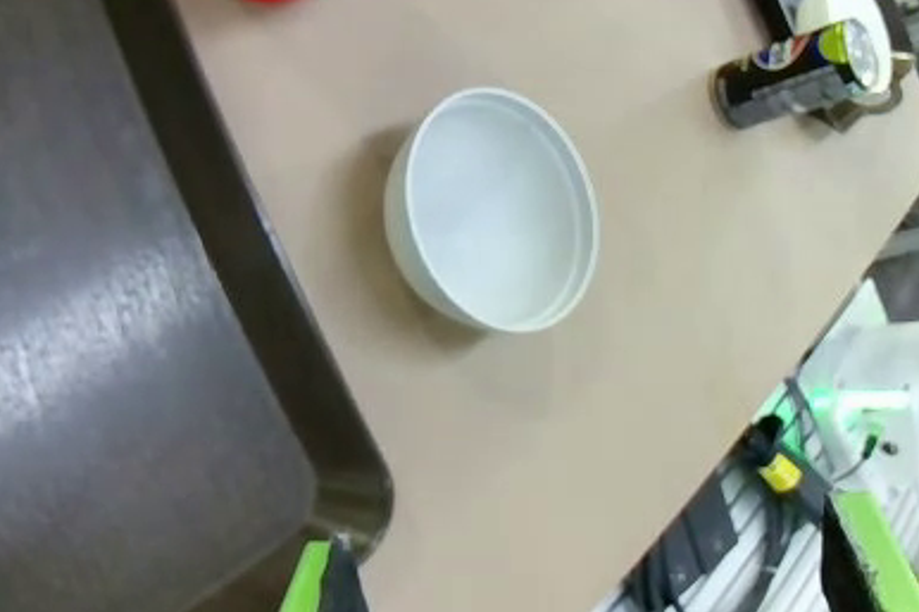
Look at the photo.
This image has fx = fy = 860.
(1) If you measured from the camera, would the can at [820, 67] or the small white bowl at [491, 222] be closer?
Solution: The small white bowl.
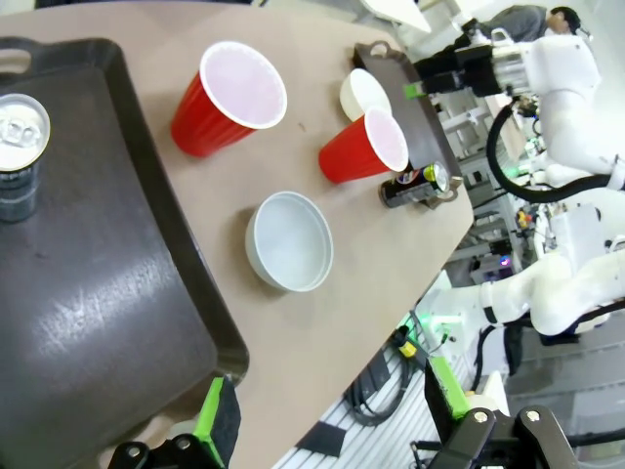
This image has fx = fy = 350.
(2) If you measured from the camera, would the small white bowl at [289, 248] or the can at [420, 185] be closer?
Solution: The small white bowl.
